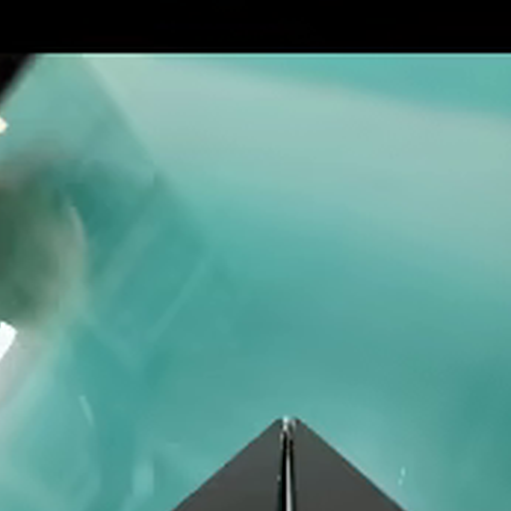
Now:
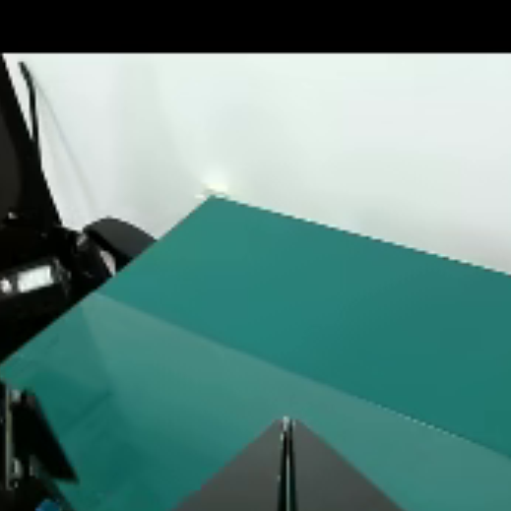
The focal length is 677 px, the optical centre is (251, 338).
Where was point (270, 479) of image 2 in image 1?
on the gripper
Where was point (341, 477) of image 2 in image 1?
on the gripper
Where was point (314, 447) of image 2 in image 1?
on the gripper
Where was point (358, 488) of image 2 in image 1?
on the gripper
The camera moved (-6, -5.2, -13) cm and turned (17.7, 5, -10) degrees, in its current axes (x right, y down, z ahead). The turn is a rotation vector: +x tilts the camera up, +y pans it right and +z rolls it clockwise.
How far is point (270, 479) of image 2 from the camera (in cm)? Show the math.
Same point in image 1: it moves with the camera, so can't triangulate
Depth by eye ≈ 12.9 cm
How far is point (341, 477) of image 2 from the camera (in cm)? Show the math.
Same point in image 1: it moves with the camera, so can't triangulate
Depth by eye ≈ 13.3 cm
